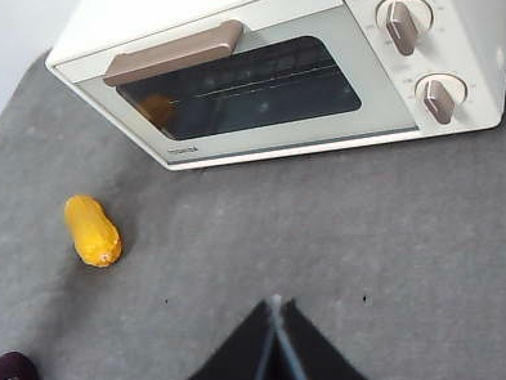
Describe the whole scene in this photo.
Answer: A cream-coloured toaster oven with a brown handle and two brown knobs sits on a grey surface. A yellow, corn-like object lies on the surface in front of it to the left, and part of a dark object shows at the lower left edge. The blurry dark tips of a gripper reach in from the bottom of the view.
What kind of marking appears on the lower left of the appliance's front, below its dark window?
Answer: A small printed brand name
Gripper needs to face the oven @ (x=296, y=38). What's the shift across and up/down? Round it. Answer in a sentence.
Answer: It needs 1 cm to the right and 3 cm up.
